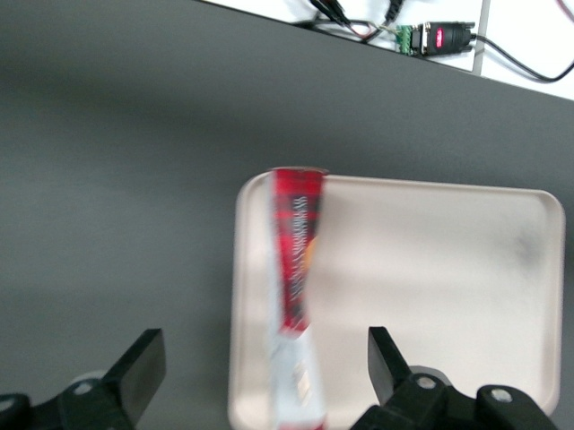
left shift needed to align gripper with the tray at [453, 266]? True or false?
false

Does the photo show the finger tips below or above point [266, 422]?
above

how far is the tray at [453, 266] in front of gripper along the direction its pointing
21.1 centimeters

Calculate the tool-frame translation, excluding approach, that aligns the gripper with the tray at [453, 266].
right: 19.2 centimeters, down: 3.4 centimeters

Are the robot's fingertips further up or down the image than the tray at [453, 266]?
down

